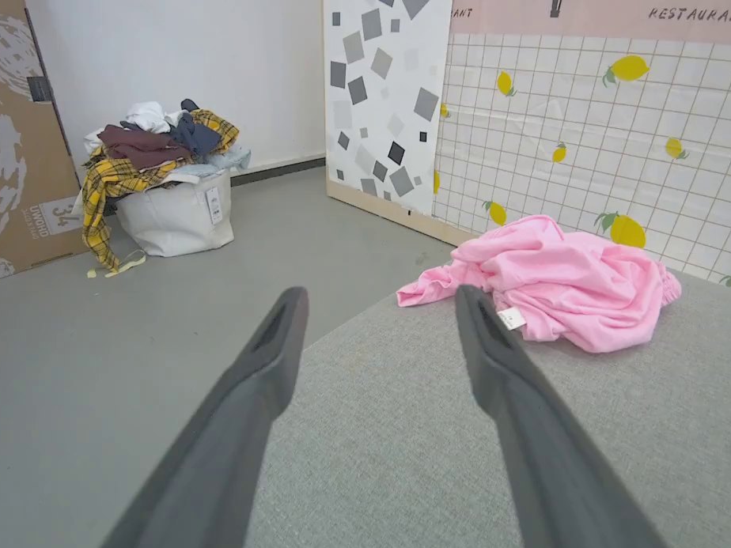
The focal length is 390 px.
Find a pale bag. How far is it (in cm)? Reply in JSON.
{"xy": [165, 218], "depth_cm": 119.3}
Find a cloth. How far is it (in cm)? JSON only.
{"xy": [148, 149], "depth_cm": 107.6}
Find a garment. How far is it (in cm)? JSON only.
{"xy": [587, 287], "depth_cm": 31.6}
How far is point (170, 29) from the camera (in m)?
1.37
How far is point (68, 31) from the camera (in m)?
1.18
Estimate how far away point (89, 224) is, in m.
1.10
